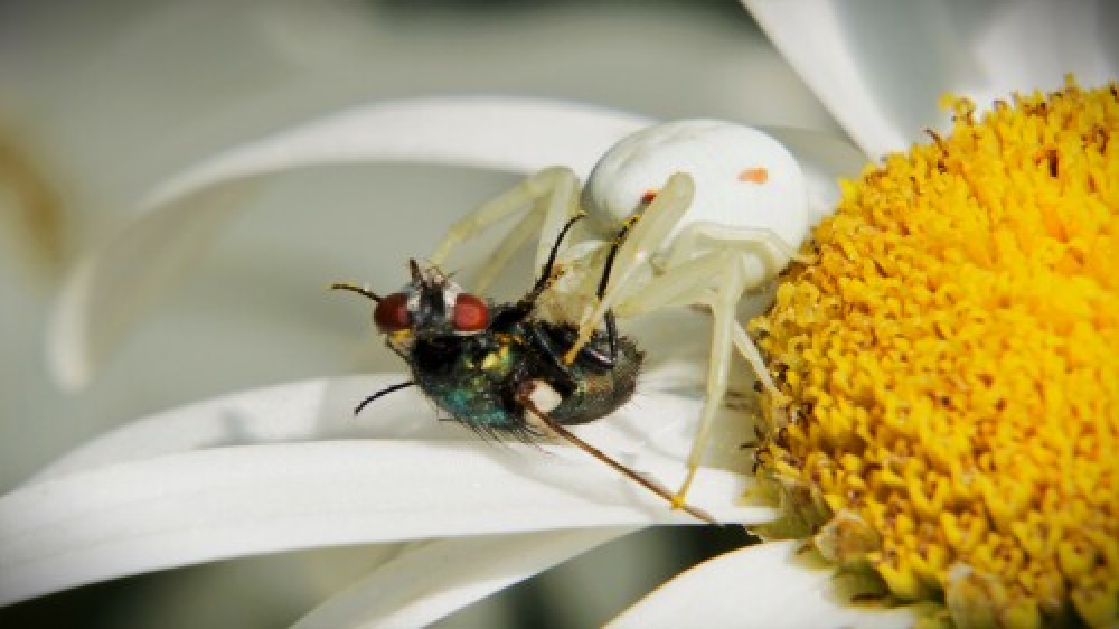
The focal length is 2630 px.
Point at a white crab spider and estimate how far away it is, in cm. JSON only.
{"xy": [674, 238], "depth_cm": 7.4}
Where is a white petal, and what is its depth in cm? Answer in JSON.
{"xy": [383, 421], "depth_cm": 7.8}
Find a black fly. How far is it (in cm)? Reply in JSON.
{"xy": [511, 361], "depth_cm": 6.9}
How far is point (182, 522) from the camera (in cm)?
6.8
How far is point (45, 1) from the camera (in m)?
0.098
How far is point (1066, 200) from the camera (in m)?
0.071
